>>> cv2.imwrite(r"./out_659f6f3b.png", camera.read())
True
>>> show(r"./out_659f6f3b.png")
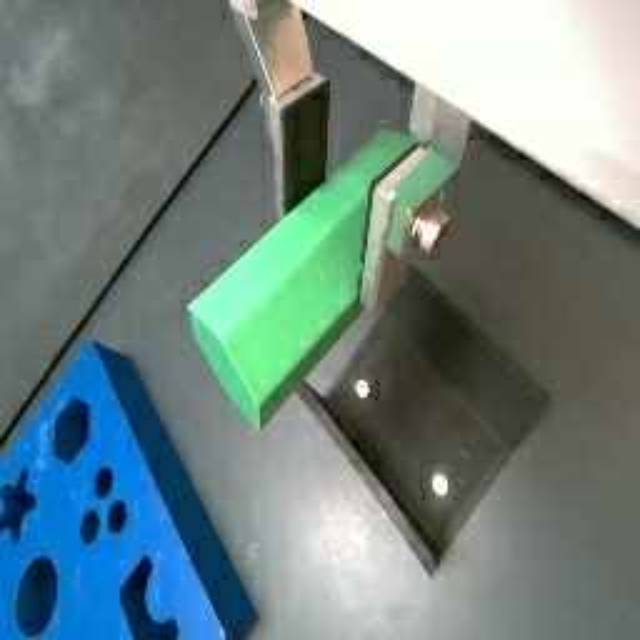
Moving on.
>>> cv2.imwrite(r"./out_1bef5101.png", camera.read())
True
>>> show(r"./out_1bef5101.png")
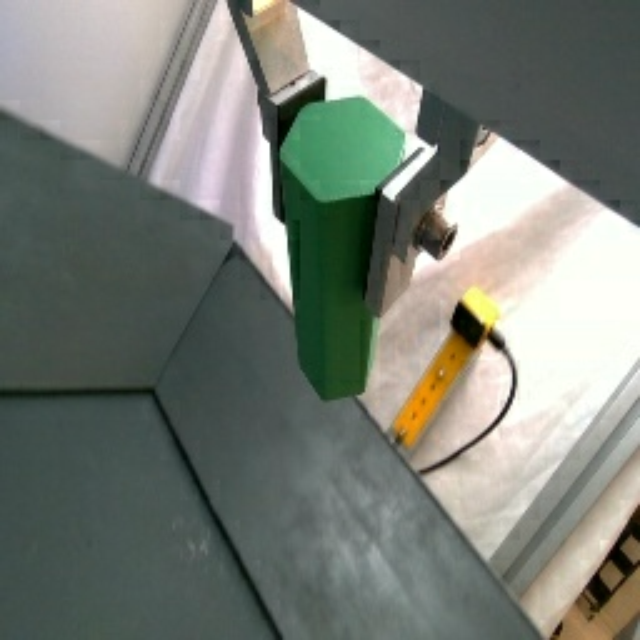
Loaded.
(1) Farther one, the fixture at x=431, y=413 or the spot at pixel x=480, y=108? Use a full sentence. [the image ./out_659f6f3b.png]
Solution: Of the fixture at x=431, y=413 and the spot at pixel x=480, y=108, the more distant from the viewpoint is the fixture at x=431, y=413.
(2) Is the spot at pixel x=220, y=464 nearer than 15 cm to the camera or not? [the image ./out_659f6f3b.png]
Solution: No
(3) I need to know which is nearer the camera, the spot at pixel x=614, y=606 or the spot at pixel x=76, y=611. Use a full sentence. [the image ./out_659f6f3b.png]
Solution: Of the spot at pixel x=614, y=606 and the spot at pixel x=76, y=611, the lower depth value goes to the spot at pixel x=614, y=606.
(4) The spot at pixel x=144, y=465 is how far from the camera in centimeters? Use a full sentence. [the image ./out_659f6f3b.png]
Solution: Measured from the camera, the spot at pixel x=144, y=465 is 30.3 cm away.
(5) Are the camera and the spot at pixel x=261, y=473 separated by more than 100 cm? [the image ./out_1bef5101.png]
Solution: No
